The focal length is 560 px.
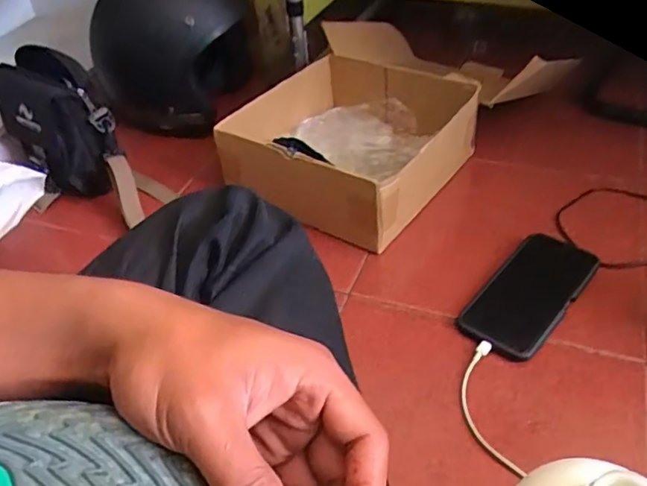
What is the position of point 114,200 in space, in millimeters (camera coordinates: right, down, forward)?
(-294, -60, 789)

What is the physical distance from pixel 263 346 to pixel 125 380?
0.053 metres

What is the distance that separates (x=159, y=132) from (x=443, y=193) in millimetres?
484

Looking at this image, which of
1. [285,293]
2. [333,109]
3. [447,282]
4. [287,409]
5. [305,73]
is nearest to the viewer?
[287,409]

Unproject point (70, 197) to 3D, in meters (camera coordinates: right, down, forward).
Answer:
(-0.364, -0.065, 0.808)

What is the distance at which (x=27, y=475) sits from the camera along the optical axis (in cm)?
19.2

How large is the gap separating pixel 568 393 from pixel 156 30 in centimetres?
87.6

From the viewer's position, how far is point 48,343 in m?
0.234

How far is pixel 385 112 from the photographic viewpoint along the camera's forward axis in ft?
2.672

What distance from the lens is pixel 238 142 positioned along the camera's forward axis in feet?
2.323

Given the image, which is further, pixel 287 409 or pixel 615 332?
pixel 615 332

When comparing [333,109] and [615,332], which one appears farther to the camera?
[333,109]

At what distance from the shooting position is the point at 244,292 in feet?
1.011

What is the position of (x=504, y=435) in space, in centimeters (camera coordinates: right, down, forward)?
(15.6, 16.6, 48.4)

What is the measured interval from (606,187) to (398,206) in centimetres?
29.5

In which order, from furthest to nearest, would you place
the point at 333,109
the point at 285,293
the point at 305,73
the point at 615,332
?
the point at 333,109 → the point at 305,73 → the point at 615,332 → the point at 285,293

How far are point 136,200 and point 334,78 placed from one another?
0.347 m

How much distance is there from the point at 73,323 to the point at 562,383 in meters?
0.439

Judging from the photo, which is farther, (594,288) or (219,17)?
(219,17)

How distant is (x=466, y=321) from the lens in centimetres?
56.3

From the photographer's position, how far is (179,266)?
31.7 centimetres

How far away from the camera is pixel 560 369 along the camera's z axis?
1.729 ft

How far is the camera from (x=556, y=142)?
2.497ft
